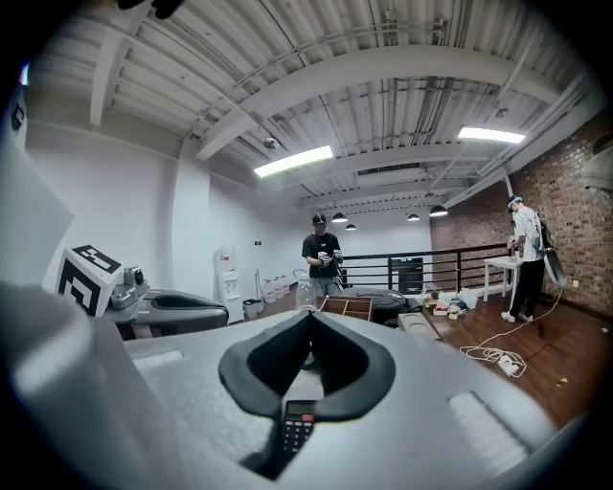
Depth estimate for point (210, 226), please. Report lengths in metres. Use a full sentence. The distance from the camera to point (210, 226) is 2.17m.
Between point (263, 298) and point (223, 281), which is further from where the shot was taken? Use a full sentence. For point (223, 281) versus point (263, 298), the deeper object is point (263, 298).
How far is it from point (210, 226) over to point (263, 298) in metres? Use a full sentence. Point (210, 226) and point (263, 298) sit about 1.88m from each other.
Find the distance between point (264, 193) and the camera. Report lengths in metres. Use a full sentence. The picture puts point (264, 193) at a depth of 3.39m.
